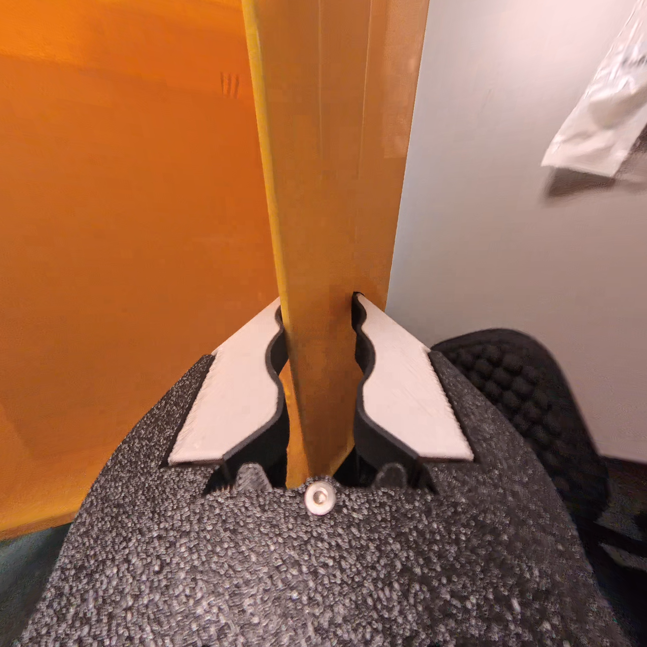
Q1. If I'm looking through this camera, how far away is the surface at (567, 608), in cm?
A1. 4.2

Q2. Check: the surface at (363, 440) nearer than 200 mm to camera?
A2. Yes.

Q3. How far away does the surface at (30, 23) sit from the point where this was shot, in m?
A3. 0.126

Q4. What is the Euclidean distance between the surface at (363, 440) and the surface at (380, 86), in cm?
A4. 12.7

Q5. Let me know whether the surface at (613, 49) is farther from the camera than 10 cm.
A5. Yes.

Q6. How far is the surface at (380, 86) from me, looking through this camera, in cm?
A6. 10.4

